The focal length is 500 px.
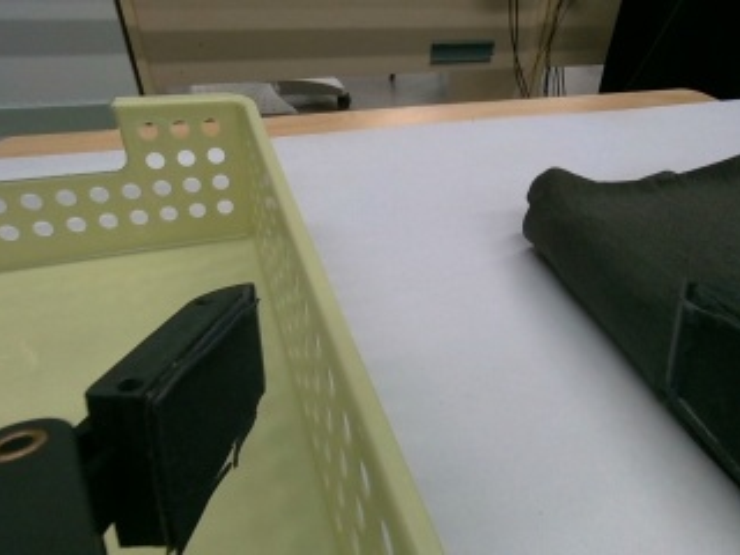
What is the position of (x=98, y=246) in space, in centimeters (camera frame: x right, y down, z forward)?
(-14.8, -1.7, 28.7)

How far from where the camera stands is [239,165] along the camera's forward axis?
0.920 ft

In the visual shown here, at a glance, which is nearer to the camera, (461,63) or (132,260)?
(132,260)

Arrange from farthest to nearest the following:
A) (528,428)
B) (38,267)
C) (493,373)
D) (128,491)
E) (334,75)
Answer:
(334,75) > (38,267) > (493,373) > (528,428) > (128,491)

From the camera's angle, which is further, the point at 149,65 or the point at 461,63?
the point at 461,63

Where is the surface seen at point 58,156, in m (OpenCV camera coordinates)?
(-0.225, -0.088, 0.383)

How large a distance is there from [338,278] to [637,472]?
17.2cm

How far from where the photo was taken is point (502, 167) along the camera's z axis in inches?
15.55

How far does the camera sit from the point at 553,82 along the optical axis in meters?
1.706

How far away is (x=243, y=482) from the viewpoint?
0.615ft

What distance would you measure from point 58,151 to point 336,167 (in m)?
0.239

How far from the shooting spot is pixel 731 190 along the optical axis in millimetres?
307

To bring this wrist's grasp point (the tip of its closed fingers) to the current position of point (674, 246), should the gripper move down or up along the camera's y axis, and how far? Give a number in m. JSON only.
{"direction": "up", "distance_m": 0.025}

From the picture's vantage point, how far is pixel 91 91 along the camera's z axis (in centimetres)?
126.3

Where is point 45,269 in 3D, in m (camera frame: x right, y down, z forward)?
(-0.172, -0.004, 0.282)

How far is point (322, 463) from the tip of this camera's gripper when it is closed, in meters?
0.090

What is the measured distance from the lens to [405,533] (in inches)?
3.73

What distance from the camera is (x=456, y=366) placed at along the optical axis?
0.234m

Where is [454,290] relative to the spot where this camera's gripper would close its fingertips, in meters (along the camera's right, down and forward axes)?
(0.028, 0.000, 0.165)

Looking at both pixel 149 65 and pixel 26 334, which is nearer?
pixel 26 334

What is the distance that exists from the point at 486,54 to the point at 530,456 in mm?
1573

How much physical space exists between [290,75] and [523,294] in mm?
1318

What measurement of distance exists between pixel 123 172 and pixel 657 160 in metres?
0.406

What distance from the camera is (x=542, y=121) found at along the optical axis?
47.6 centimetres

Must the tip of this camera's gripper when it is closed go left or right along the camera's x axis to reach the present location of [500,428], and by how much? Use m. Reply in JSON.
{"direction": "right", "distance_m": 0.036}

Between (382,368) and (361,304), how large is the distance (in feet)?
0.150

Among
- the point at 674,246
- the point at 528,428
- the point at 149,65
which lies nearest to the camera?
the point at 528,428
